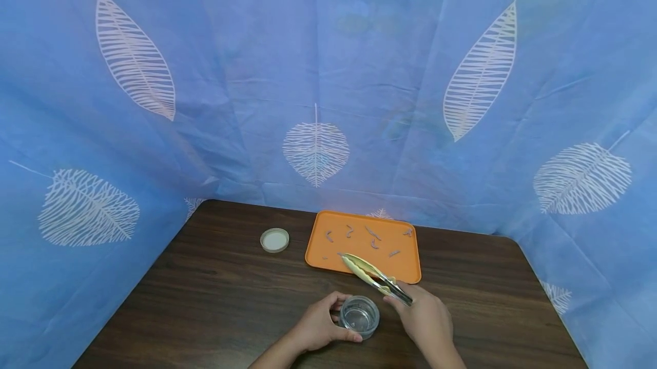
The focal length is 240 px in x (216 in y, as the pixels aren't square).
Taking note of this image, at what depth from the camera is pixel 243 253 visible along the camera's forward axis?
0.66 metres

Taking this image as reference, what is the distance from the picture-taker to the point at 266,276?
2.012ft

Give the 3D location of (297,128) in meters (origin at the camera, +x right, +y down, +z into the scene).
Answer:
(-0.054, -0.142, 0.556)

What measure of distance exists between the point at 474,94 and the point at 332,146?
0.30 meters

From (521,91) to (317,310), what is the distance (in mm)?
592

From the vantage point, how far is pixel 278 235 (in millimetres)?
690

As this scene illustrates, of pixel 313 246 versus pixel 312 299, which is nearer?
pixel 312 299

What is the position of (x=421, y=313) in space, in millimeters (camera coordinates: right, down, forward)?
(176, 250, 430)

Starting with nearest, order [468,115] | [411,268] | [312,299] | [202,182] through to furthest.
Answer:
[468,115]
[312,299]
[411,268]
[202,182]

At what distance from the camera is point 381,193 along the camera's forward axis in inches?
27.33

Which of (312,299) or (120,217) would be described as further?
(312,299)

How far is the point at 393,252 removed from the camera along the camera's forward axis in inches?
26.72

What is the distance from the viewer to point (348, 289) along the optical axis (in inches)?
23.43

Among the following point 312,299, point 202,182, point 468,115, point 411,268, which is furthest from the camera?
point 202,182

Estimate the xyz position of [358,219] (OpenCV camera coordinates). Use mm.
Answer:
(117, 119, 761)

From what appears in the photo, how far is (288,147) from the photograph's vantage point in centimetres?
60.1

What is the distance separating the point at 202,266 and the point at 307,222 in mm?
307

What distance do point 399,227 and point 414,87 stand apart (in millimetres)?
459

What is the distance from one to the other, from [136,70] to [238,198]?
0.45 meters

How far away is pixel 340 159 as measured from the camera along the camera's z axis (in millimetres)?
617

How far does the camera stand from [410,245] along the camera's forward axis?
69.6 centimetres

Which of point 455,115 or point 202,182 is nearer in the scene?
point 455,115

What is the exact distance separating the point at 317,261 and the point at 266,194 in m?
0.28
